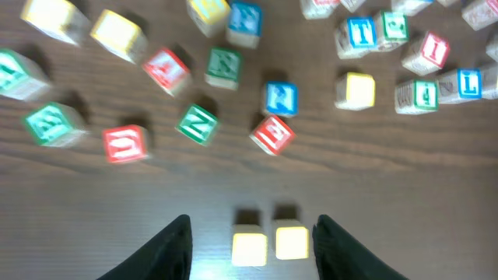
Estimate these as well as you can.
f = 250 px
Prompt: Which direction, left or right, must x grow across the image so that the pale block near (250, 245) gets a smaller x than the yellow block near (360, 89)?
(A) right
(B) left
Response: A

Prompt: If you number the objects in this photo along a horizontal line so that the pale block near (250, 245) gets a smaller number than the yellow block near (360, 89), do you start counting from the right or left?
(A) left
(B) right
Response: A

Prompt: Would a line sliding down from the top of the photo reach the yellow block near (360, 89) before the pale block near (250, 245)?
(A) no
(B) yes
Response: B

